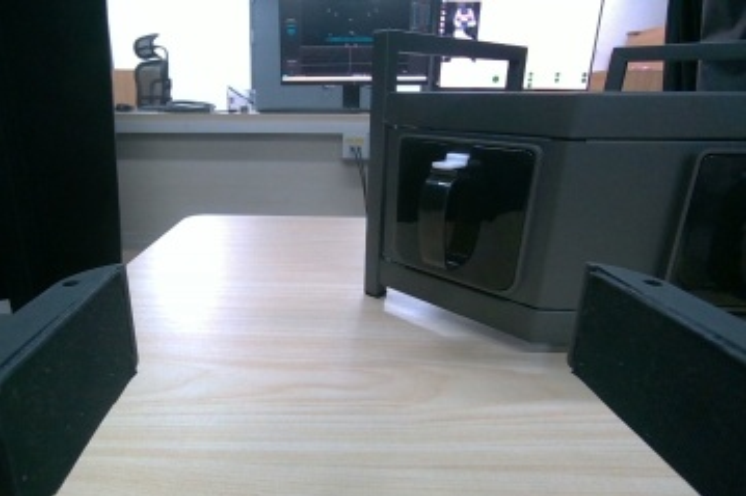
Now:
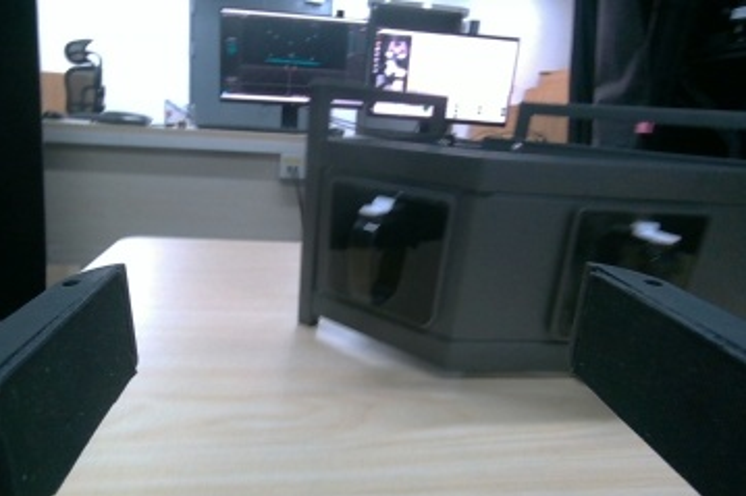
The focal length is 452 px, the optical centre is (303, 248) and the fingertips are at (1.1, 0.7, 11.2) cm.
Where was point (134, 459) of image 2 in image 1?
[193, 423]
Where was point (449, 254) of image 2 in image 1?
[535, 211]
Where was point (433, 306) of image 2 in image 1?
[515, 270]
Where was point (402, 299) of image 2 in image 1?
[479, 264]
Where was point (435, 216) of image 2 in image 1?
[517, 171]
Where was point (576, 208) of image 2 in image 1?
[695, 152]
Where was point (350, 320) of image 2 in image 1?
[420, 289]
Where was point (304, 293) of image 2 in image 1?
[370, 264]
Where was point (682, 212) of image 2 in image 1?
out of view
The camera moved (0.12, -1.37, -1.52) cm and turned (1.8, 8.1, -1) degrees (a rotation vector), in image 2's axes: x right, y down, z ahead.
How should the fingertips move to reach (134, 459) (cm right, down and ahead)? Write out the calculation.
Same point in image 1: (193, 423)
Lens distortion: small, but the shift is too small to rely on once the turn is undone
Depth by eye: about 20.5 cm
Right of the camera: about -7.8 cm
Down from the camera: about 9.7 cm
Offset = (right, down, depth) - fingertips = (-7.8, 9.7, 20.5) - (1.1, 0.7, 11.2) = (-8.9, 9.0, 9.3) cm
Would the fingertips close on that exact spot? no
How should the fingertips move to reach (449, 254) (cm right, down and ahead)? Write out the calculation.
Same point in image 1: (535, 211)
Lens distortion: small
With the camera's turn undone = (535, 211) rotated by (-1.8, -8.1, 1) degrees = (459, 230)
Parallax in y = 230 - 254 = -24 px
Pixels from centre = 230 - 248 = -18 px
Depth = (focal length * move down - pixels from centre * move ahead) / parallax = (452 * (-1.37) - (-18) * (-1.52)) / (-24) = (-619.24 - 27.36) / (-24) = -646.6 / (-24) = 26.9 cm
Right of the camera = (x - centre x) * depth / focal length = (449 - 303) * 26.9 / 452 = 8.7 cm
Down from the camera = (y - centre y) * depth / focal length = (254 - 248) * 26.9 / 452 = 0.4 cm
Offset = (right, down, depth) - fingertips = (8.7, 0.4, 26.9) - (1.1, 0.7, 11.2) = (7.6, -0.3, 15.7) cm
Would the fingertips close on that exact spot? no
